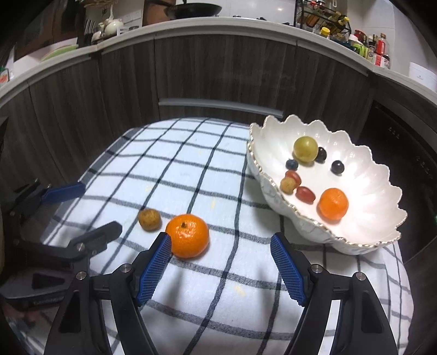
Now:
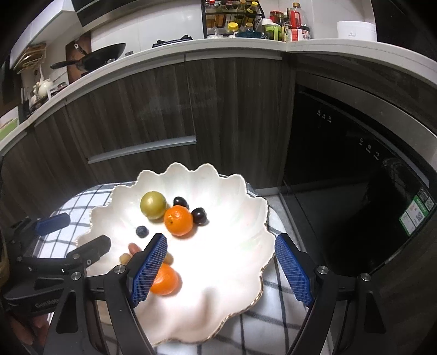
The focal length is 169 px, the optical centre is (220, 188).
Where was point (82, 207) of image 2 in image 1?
[187, 130]
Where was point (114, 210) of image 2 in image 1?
[265, 136]
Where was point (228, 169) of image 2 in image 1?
hidden
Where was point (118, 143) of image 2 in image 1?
[205, 93]
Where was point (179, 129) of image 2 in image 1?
[272, 101]
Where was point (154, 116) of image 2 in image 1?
[253, 80]
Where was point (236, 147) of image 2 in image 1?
hidden
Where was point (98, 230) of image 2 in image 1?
[256, 147]
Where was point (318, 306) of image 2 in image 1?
on the gripper
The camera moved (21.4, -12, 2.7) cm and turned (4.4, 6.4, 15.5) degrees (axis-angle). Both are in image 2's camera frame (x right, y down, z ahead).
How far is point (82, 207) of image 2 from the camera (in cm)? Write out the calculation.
Match in image 1: (187, 130)
Lens distortion: too large to triangulate
Depth by eye: about 32.2 cm
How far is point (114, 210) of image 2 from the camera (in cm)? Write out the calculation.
Match in image 1: (265, 136)
Lens distortion: too large to triangulate
Depth by eye: about 25.8 cm
